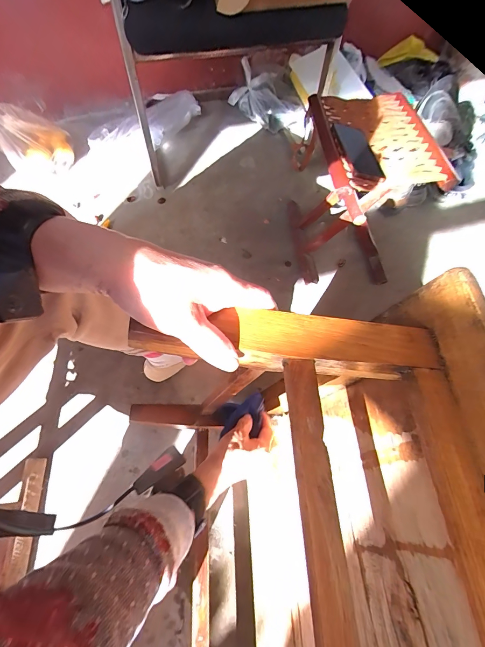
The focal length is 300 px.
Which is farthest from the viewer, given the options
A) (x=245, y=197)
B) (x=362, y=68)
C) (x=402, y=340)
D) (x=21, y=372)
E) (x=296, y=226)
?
(x=362, y=68)

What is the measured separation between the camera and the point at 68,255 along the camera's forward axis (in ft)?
0.66

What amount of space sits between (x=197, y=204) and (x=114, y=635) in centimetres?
96.1

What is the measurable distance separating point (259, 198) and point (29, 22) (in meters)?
0.91

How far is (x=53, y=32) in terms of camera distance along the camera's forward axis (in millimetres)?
981

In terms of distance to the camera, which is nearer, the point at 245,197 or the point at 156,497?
the point at 156,497

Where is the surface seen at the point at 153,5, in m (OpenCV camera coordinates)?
(-0.192, -0.685, 0.653)

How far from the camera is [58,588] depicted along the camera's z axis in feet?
0.78

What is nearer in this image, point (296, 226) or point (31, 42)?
point (296, 226)

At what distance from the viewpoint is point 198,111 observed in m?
1.15

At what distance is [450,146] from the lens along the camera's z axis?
877 mm

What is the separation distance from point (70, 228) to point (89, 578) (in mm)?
278

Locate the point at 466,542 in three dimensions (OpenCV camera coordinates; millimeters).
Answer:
(162, 159, 221)

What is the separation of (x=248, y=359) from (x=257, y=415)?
28.4 centimetres

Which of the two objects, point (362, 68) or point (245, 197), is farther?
point (362, 68)

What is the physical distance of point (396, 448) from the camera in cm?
32.8

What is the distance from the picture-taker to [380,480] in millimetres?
345

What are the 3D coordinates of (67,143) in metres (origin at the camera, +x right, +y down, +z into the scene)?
(-0.598, -0.614, 1.033)

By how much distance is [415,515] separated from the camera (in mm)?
299

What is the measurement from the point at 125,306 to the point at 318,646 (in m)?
0.23

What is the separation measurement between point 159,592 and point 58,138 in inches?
49.65

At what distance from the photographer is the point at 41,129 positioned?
0.99 m

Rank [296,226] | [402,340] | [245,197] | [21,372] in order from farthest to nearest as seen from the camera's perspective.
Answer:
[245,197] > [296,226] > [21,372] > [402,340]
